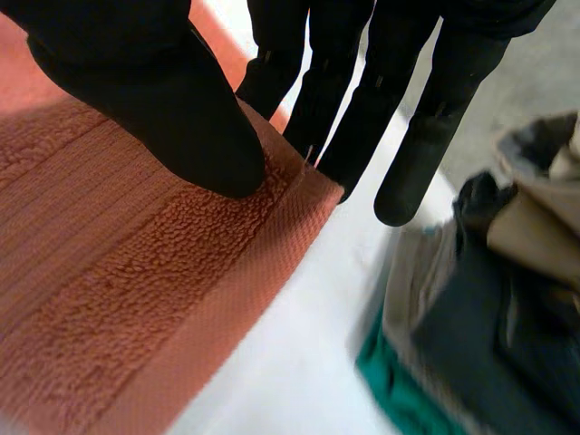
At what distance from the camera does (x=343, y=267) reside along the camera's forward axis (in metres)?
0.283

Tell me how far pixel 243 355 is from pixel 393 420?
0.123 metres

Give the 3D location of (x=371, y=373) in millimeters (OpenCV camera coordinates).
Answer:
(56, 105, 234)

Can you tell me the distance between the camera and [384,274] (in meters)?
0.320

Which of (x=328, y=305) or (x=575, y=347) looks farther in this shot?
(x=328, y=305)

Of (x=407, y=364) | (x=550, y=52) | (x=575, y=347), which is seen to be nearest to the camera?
(x=575, y=347)

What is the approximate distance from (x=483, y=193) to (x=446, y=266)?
0.067m

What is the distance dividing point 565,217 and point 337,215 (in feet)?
0.560

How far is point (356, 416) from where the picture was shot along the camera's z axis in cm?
22.2

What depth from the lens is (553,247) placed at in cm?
17.4

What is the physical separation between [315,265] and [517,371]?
133mm

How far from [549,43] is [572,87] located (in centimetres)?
6.8

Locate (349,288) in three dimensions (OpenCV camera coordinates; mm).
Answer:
(48, 57, 276)

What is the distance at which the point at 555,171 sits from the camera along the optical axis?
7.94 inches

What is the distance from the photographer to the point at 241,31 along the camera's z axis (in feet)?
1.129

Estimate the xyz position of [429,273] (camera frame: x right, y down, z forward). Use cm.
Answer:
(11.1, 4.6, 27.8)

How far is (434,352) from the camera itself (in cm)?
19.2

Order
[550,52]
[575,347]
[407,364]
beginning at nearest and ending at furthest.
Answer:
[575,347] → [407,364] → [550,52]

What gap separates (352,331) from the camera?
0.255 meters

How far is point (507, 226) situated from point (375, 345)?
11.7 centimetres

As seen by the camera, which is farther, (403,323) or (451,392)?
(403,323)

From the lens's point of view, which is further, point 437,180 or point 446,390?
point 437,180

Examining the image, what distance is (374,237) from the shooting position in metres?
0.339
